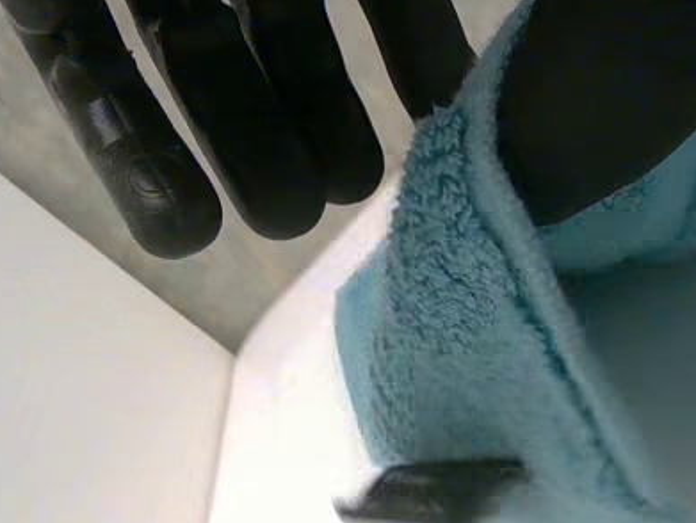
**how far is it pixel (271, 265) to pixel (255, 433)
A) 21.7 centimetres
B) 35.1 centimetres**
A)

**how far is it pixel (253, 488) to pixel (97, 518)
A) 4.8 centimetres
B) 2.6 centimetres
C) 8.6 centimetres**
C)

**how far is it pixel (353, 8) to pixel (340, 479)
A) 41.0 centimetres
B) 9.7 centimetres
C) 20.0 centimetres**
A)

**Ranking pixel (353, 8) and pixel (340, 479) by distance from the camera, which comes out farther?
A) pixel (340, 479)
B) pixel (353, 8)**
B)

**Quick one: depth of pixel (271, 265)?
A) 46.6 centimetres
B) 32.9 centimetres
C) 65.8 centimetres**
C)

